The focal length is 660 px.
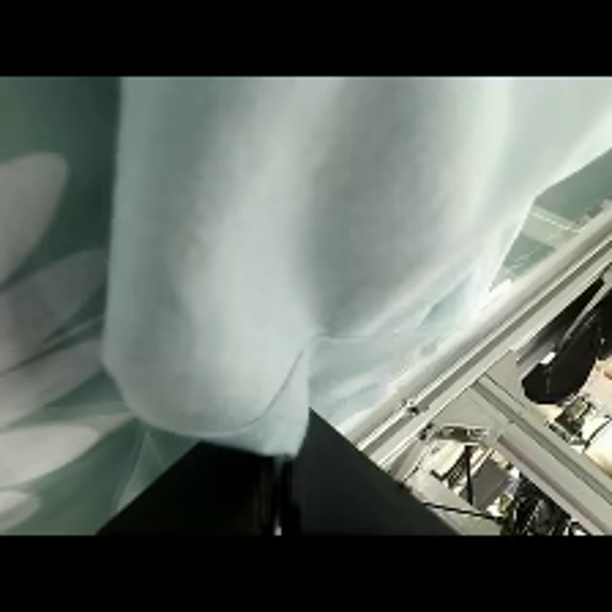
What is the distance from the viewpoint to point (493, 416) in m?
0.434

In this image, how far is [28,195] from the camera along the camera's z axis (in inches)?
3.39

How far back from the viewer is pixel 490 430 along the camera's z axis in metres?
0.435

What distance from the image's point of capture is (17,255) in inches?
3.62

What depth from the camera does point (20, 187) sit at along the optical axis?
0.085 m
